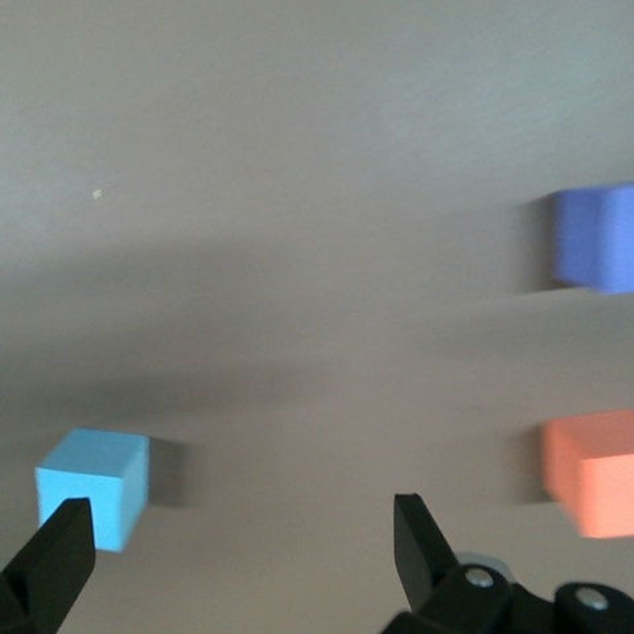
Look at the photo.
To group a napkin with the purple block seen at (x=628, y=235), which side of the photo, right or left, should it be placed on? Answer: right
Sorting the blue block seen at (x=95, y=485) and the orange block seen at (x=620, y=472) by pixel x in descending order, which comes first, the orange block seen at (x=620, y=472) or the blue block seen at (x=95, y=485)? Answer: the orange block
To slide the purple block seen at (x=628, y=235) away from the blue block seen at (x=95, y=485), which way should I push it, right or left, from the camera's view? Answer: right
